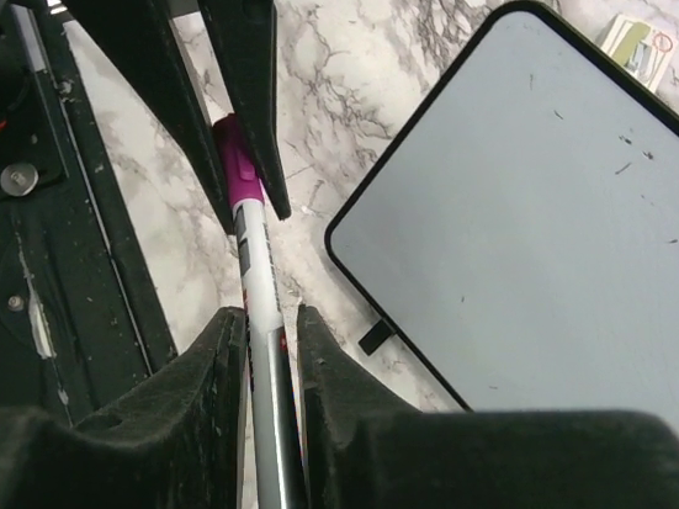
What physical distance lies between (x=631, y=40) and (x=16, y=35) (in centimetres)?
52.7

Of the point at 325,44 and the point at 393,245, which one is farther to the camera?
the point at 325,44

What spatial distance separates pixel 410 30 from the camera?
19.02 inches

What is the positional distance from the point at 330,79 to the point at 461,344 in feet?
0.822

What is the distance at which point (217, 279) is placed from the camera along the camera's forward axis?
406 mm

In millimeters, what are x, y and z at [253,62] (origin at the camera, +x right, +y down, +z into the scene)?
(-23, -51, 141)

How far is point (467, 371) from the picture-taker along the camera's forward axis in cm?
36.1

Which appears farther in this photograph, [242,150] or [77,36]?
[77,36]

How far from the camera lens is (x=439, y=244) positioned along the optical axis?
33.9 centimetres

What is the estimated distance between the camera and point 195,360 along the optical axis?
0.105 meters

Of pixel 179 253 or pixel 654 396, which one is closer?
pixel 654 396

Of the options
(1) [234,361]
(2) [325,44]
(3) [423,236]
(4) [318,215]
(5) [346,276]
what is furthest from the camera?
(2) [325,44]

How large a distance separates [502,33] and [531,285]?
137 mm

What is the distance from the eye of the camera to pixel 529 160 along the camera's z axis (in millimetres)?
291

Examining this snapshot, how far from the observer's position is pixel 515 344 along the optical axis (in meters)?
0.334

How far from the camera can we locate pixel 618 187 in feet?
0.888

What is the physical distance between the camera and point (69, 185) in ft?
1.364

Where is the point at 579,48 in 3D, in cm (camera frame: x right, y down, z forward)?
(11.2, -9.6, 25.8)

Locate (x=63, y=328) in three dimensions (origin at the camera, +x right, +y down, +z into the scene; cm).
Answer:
(-20.7, 5.6, 38.4)

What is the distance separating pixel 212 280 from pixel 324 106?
0.577 feet

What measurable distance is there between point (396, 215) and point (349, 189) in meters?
0.095

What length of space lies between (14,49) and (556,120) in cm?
44.2

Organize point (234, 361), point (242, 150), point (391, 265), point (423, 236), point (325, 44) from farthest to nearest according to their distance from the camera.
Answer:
point (325, 44), point (391, 265), point (423, 236), point (242, 150), point (234, 361)
